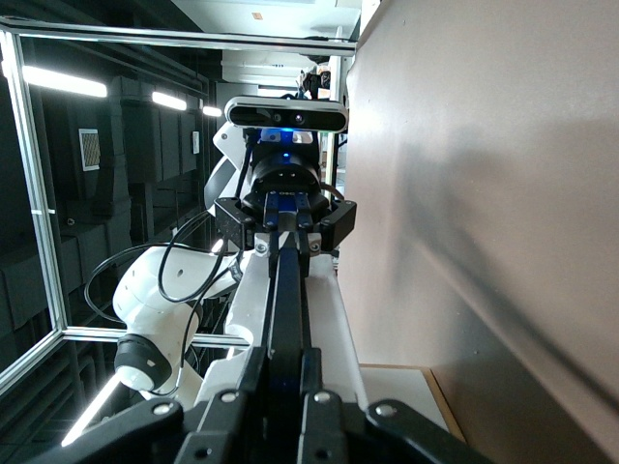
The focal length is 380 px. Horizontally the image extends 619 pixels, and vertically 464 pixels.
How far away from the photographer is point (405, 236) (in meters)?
0.558

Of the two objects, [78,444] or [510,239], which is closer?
[78,444]

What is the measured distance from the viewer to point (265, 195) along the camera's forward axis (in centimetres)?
32.1

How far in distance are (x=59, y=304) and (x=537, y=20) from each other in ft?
5.906

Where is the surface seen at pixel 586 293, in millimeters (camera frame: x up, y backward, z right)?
(-31, -194, 143)

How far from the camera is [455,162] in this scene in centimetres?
38.6

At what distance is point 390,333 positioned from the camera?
627 millimetres

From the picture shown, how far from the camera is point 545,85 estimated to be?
9.46 inches

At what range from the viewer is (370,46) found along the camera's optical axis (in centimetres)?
94.0

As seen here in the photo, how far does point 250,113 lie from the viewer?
317 mm

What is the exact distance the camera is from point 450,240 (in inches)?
15.30

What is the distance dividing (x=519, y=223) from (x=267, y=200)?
18.8 cm

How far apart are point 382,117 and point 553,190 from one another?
0.580m

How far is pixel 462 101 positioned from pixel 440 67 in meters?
0.094

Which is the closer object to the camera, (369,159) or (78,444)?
(78,444)

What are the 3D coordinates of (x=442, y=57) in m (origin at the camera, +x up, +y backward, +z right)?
(0.205, -0.433, 0.152)

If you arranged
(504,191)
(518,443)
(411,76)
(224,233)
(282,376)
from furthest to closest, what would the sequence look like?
(411,76)
(224,233)
(504,191)
(518,443)
(282,376)

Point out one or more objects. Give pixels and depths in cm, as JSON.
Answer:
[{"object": "handle", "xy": [284, 290], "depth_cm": 18.9}]
